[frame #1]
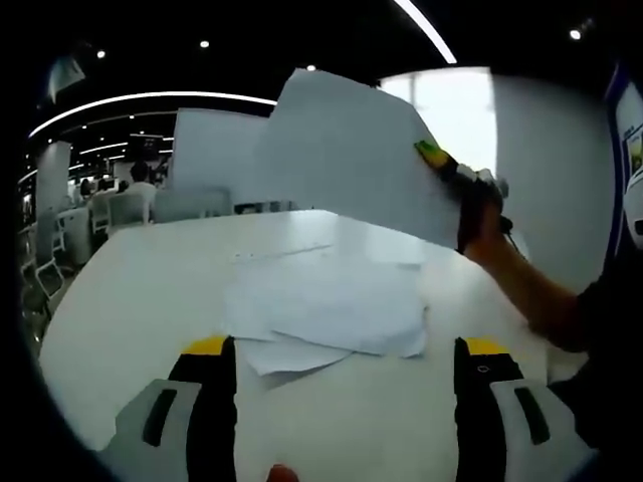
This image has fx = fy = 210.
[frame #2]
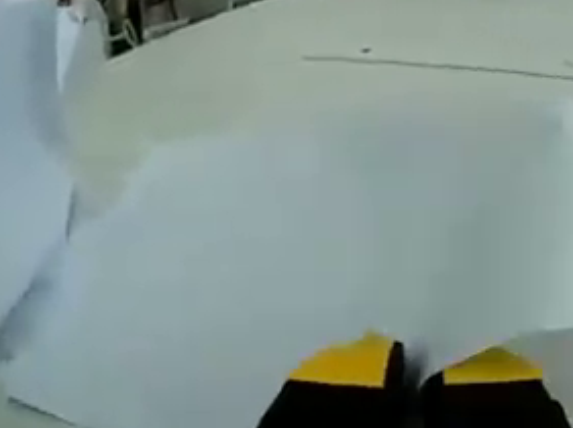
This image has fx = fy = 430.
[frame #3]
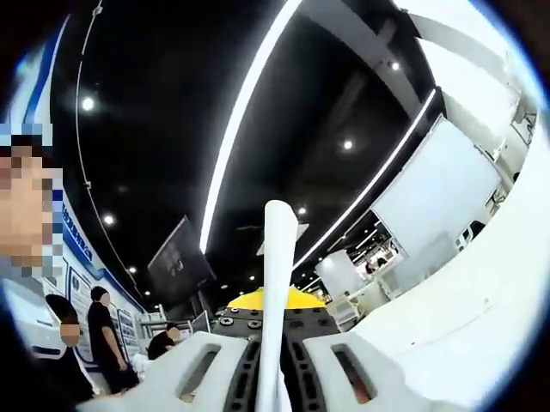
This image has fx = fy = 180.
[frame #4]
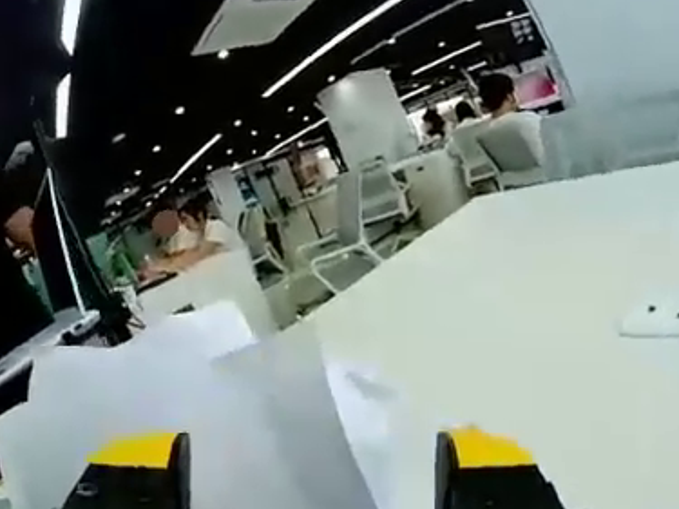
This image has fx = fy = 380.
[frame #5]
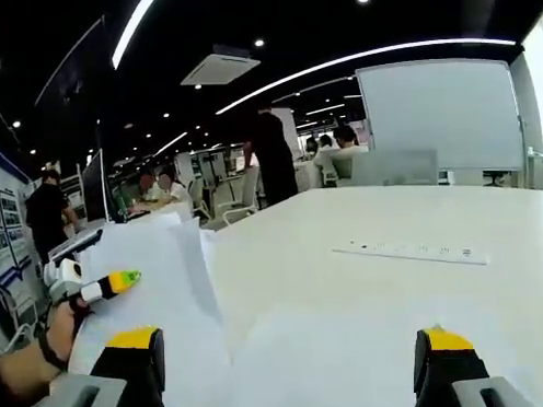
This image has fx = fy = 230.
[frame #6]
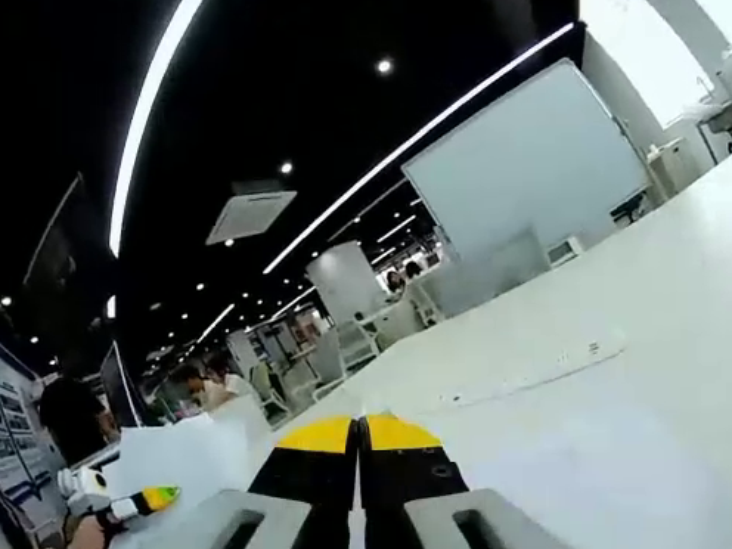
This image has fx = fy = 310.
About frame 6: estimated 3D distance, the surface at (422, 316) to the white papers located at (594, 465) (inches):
147.6
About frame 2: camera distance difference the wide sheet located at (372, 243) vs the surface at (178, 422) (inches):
1.9
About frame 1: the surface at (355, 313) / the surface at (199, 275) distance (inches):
12.0
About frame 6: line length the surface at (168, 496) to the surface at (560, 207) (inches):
52.1
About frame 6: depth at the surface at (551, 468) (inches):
6.7
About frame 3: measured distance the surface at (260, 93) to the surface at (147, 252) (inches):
129.7
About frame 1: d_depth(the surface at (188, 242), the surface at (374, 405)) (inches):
14.4
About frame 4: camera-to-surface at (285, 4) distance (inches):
108.0
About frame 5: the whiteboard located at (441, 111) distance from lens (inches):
33.4
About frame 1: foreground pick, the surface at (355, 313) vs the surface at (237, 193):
surface at (355, 313)
